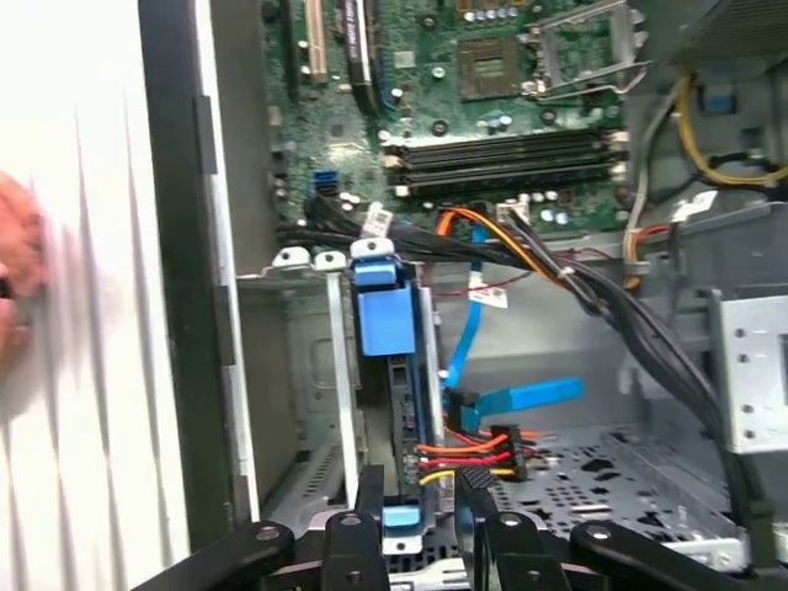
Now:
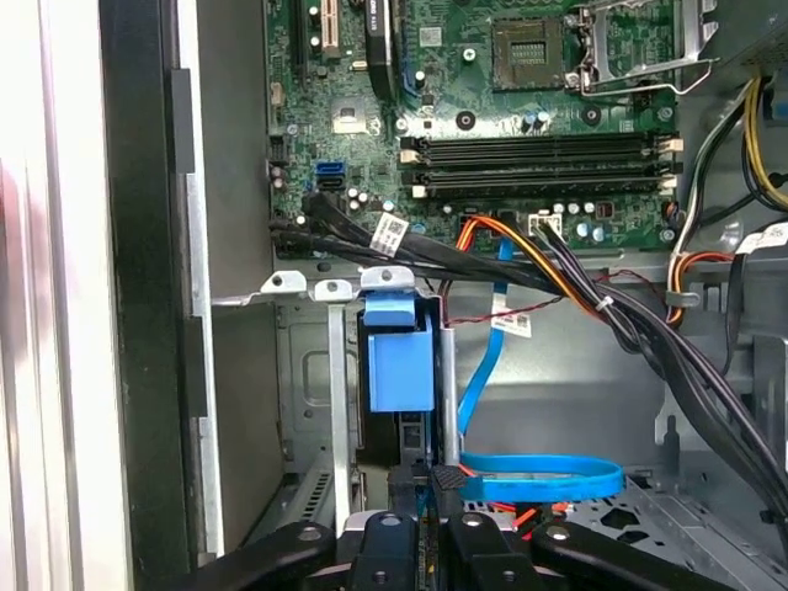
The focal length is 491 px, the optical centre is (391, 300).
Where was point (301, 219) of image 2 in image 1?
[302, 222]
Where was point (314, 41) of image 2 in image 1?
[305, 69]
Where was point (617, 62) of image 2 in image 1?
[567, 70]
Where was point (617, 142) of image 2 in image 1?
[571, 138]
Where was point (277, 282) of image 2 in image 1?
[286, 257]
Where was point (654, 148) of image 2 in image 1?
[603, 140]
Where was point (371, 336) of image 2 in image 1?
[360, 294]
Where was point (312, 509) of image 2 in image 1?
[325, 469]
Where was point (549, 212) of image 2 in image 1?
[516, 201]
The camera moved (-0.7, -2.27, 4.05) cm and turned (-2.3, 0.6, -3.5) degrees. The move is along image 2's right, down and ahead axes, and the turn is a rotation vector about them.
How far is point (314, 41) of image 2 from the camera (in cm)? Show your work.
Same point in image 1: (305, 69)
Lens distortion: small
Corrected for the turn = (305, 69) rotated by (2.3, -0.6, 3.5) degrees = (313, 39)
Disparity in y = 39 - 41 = -2 px, too small to triangulate
Depth: about 28.5 cm
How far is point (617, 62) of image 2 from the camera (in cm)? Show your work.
Same point in image 1: (567, 70)
Lens distortion: small
Corrected for the turn = (567, 70) rotated by (2.3, -0.6, 3.5) degrees = (579, 58)
Disparity in x = 579 - 617 = -38 px
Pixels from centre = 579 - 391 = 188 px
Depth = (focal length * move right - pixels from centre * move ahead) / disparity = (491 * (-0.7) - 188 * 4.05) / (-38) = (-343.7 - 761.4) / (-38) = -1105.1 / (-38) = 29.1 cm
